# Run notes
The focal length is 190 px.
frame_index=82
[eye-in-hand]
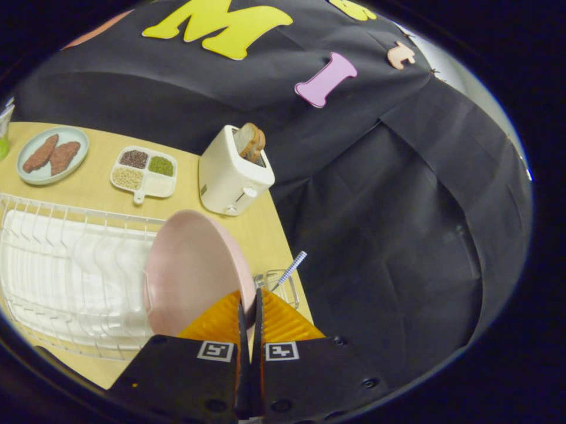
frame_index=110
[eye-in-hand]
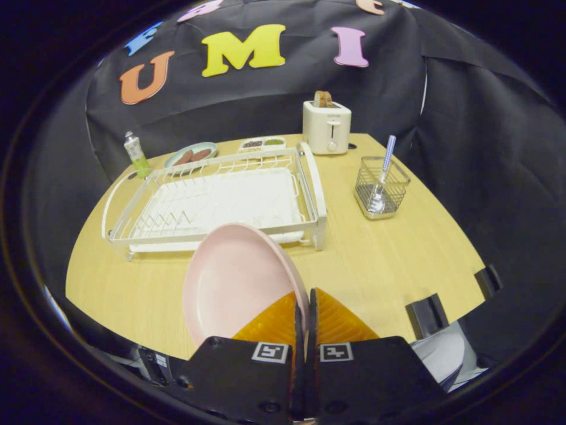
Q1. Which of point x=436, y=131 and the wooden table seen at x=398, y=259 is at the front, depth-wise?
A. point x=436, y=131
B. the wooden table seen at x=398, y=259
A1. B

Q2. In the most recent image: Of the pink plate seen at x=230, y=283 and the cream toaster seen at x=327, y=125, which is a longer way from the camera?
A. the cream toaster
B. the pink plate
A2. A

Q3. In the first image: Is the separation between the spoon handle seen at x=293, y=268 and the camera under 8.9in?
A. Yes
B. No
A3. B

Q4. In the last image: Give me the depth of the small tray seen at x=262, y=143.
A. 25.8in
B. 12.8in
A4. A

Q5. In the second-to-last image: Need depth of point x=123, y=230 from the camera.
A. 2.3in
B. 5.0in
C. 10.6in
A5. C

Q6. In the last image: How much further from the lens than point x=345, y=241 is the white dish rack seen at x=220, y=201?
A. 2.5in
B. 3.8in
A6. B

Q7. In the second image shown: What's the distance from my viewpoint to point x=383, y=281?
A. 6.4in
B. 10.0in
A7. B

